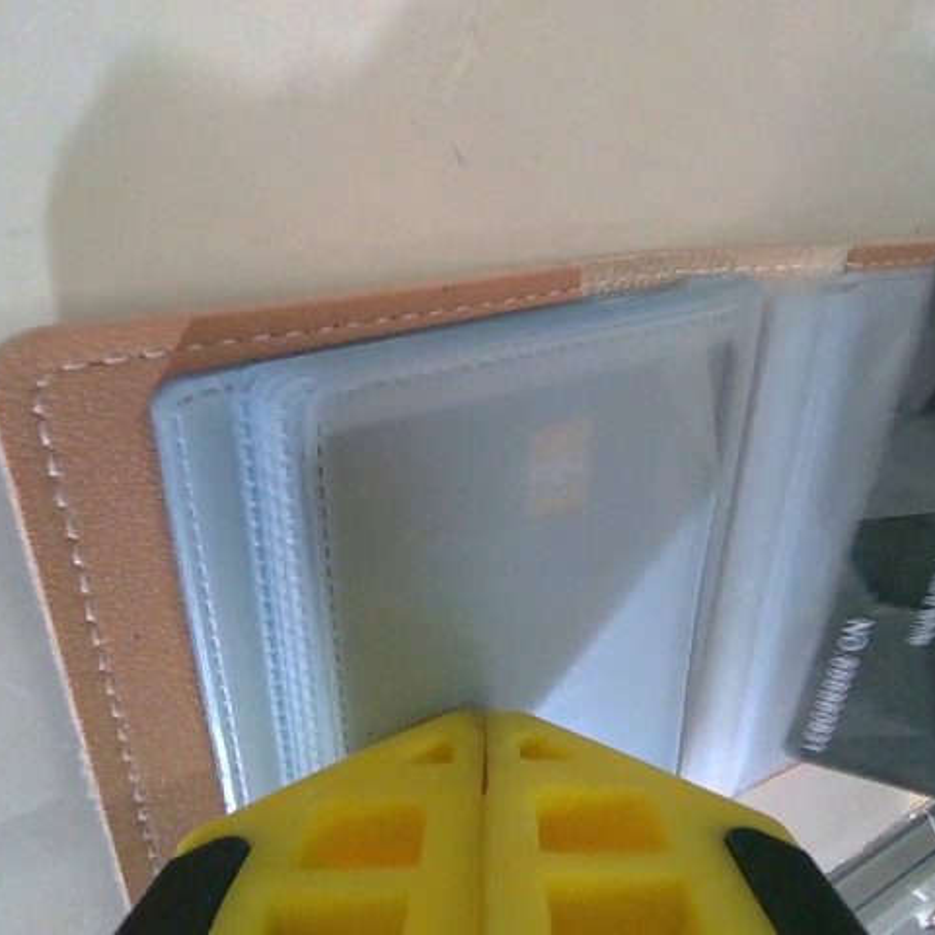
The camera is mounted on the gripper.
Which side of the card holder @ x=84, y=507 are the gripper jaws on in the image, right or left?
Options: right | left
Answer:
right
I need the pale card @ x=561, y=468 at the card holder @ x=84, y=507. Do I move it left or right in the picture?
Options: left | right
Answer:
left
